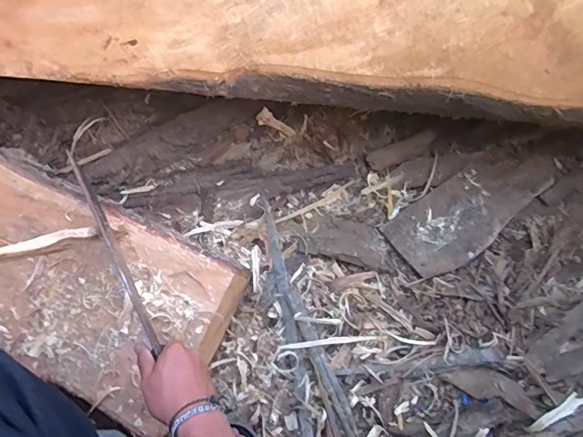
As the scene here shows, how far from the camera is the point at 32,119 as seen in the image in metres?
1.046

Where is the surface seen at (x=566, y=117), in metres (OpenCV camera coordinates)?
(0.431, -0.158, 0.712)

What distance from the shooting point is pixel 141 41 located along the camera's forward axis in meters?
0.680

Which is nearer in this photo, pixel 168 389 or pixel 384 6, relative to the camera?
pixel 168 389

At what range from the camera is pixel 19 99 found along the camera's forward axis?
1074mm

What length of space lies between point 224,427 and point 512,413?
544mm

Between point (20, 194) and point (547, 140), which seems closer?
point (20, 194)

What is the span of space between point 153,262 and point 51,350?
0.625ft

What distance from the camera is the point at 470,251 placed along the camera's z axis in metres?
0.816

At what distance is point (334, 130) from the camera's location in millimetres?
974

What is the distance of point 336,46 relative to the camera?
68.3 cm

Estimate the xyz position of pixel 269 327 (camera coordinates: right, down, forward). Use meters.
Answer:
(-0.041, 0.202, 0.843)

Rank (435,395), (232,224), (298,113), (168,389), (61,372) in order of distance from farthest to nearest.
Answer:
(298,113), (232,224), (435,395), (61,372), (168,389)

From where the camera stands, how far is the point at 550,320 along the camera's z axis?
79.4 cm

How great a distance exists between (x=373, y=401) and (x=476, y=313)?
23.8 centimetres

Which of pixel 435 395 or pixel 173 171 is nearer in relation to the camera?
pixel 435 395

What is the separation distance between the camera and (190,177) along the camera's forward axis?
3.046ft

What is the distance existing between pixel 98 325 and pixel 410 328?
517mm

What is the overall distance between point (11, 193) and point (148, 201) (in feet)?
0.848

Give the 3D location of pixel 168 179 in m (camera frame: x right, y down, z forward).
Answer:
(-0.251, -0.080, 0.930)

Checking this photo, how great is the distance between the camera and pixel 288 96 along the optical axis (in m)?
0.738

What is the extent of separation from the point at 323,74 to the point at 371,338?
46.1 cm

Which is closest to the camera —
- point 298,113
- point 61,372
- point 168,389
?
point 168,389
